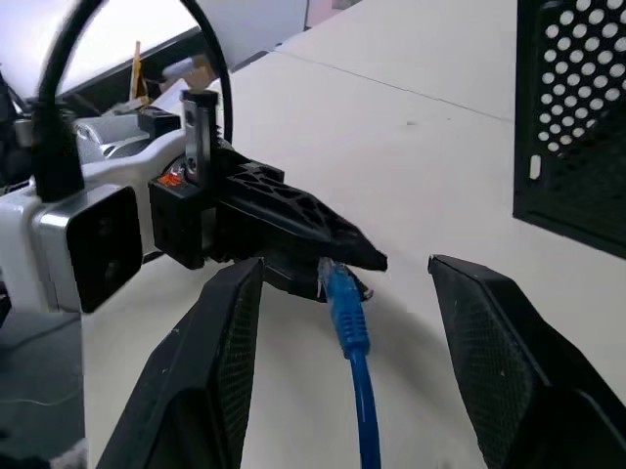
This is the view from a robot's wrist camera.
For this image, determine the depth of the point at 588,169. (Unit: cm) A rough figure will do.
approximately 20 centimeters
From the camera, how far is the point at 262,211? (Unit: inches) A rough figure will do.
approximately 6 inches
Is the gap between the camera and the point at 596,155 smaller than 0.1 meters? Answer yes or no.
no
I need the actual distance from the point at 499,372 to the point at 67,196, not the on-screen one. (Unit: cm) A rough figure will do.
approximately 14 centimeters
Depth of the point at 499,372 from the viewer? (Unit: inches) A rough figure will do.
approximately 3 inches
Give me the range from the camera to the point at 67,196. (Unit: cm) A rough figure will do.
approximately 14 centimeters
